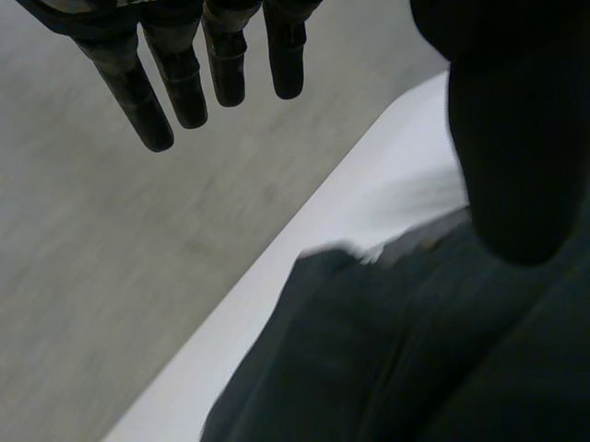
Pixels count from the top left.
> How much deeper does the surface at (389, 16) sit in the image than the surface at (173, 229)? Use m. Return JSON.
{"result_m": 0.276}
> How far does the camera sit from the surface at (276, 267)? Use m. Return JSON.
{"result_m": 0.626}
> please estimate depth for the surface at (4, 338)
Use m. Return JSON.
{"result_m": 0.515}
